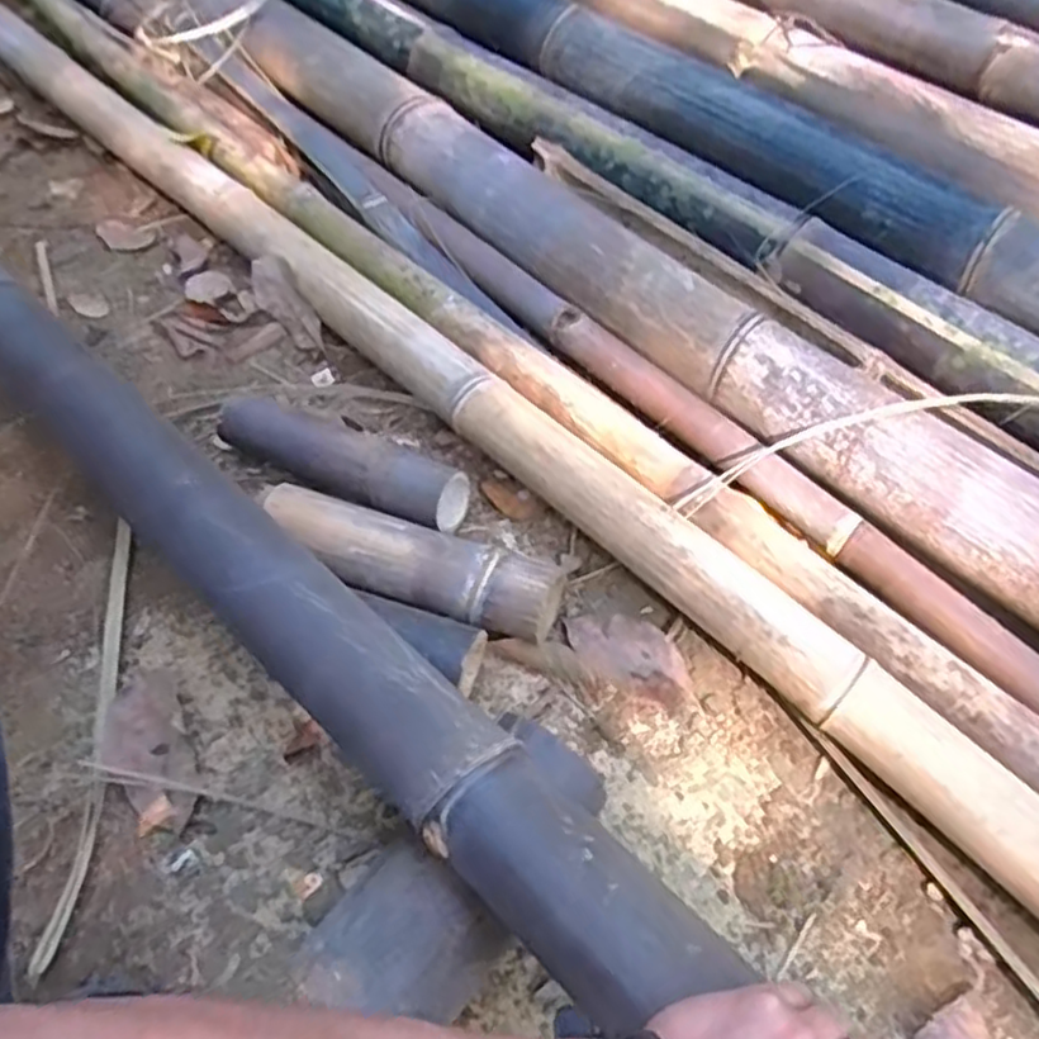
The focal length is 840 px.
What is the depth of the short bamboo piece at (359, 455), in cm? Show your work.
Edge pixels: (219, 419), (469, 505)
Physical size ≈ 24.0 cm
Size in the image = √((469 − 219)² + (505 − 419)²) = 264 px
Distance = focal length × physical size / size in the image = 840 × 24.0 / 264 = 76.4 cm
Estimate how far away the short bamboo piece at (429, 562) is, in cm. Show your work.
Edge pixels: (258, 500), (563, 593)
Physical size ≈ 26.2 cm
Size in the image = √((563 − 258)² + (593 − 500)²) = 319 px
Distance = focal length × physical size / size in the image = 840 × 26.2 / 319 = 69.0 cm
